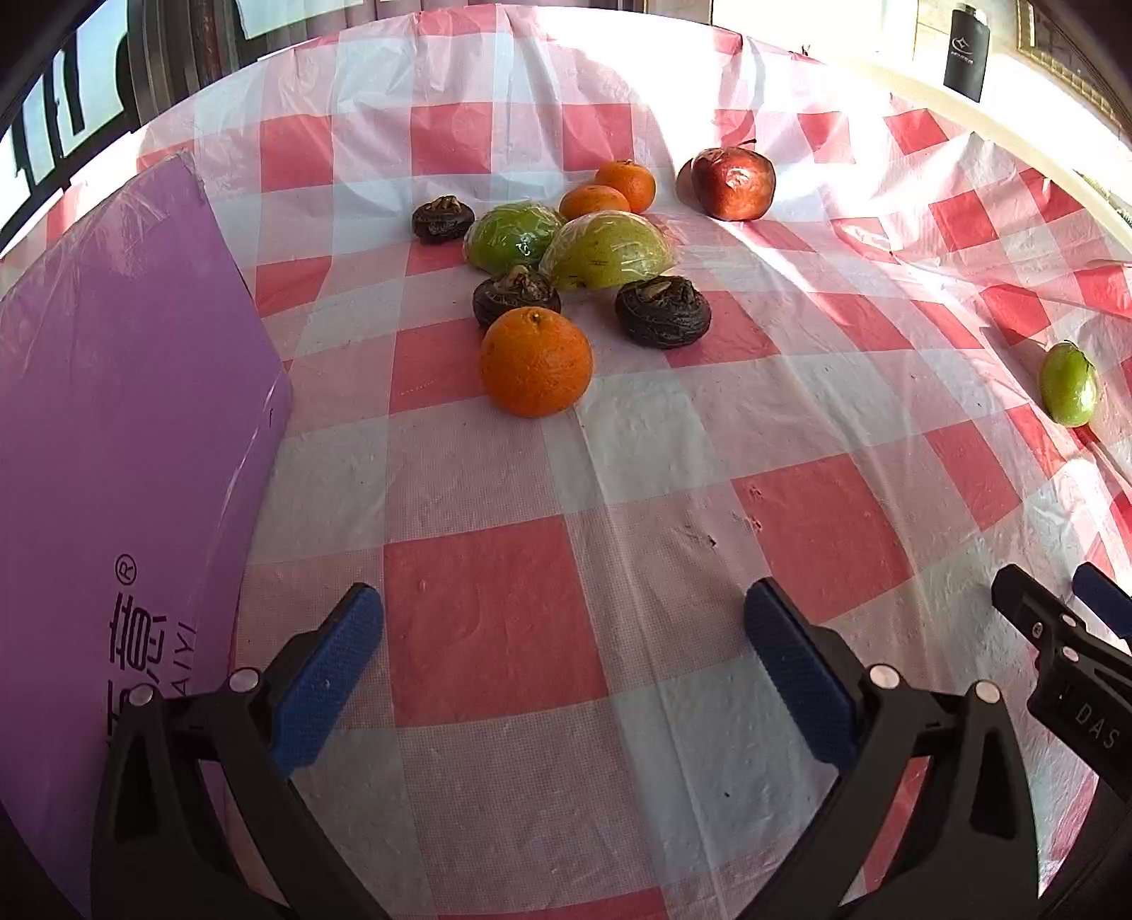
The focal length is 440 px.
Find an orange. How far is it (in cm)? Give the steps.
Location: (536, 359)
Edges: (479, 362), (592, 362)
Size in the image = 592 - 479 = 113 px
Actual size ≈ 3.7 cm
Distance from the camera = focal length · actual size / size in the image = 440 · 3.7 / 113 = 14.4 cm
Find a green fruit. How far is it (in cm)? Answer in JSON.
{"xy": [513, 234], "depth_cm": 20.0}
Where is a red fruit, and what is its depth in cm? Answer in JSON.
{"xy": [733, 180], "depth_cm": 23.8}
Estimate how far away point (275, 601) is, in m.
0.112
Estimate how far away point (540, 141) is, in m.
0.246
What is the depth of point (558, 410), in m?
0.145
